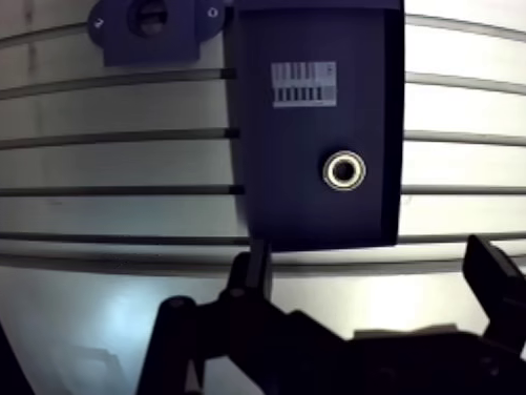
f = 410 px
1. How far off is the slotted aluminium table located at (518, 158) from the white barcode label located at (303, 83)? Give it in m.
~0.217 metres
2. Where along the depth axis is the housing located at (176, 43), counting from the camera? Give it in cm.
~27.5 centimetres
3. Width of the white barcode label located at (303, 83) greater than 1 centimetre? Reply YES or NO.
YES
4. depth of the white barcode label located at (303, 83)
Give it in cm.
~30.9 centimetres
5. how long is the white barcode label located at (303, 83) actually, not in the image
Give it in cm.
~5.1 centimetres
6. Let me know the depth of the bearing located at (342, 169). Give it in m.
~0.333 metres
